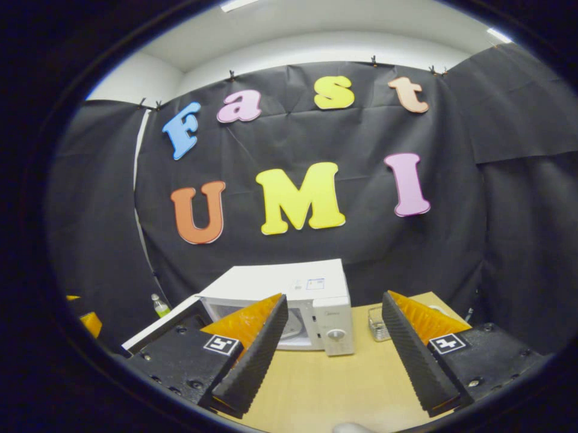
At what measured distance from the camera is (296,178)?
810 millimetres

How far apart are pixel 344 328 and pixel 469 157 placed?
40.86 inches

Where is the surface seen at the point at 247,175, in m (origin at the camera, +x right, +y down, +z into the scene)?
(-0.188, -0.200, 0.822)

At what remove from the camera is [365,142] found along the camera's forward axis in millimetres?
744

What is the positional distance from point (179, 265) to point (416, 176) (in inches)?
49.33

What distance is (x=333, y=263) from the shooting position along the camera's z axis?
0.653 m

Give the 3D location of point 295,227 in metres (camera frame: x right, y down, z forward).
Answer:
(0.026, 0.050, 0.817)

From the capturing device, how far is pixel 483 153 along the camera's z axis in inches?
20.92

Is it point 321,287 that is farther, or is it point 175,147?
point 175,147

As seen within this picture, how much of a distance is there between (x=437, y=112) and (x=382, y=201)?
0.644 m

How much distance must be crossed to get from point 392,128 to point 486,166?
54.5 cm

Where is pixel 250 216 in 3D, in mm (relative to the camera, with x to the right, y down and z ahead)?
(-165, 1, 820)

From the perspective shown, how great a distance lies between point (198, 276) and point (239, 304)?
0.554 meters

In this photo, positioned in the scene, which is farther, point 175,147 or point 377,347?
point 175,147

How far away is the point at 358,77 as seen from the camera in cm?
70.8

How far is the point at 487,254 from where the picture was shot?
58.7 cm

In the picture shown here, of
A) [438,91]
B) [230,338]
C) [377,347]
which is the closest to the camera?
[230,338]

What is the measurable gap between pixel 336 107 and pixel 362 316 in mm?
1012

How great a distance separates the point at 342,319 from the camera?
37.5cm

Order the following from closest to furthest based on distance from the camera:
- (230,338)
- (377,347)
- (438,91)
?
1. (230,338)
2. (377,347)
3. (438,91)

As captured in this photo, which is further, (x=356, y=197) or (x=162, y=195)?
(x=162, y=195)

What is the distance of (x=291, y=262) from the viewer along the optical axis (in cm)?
83.0

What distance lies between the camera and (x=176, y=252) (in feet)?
2.874
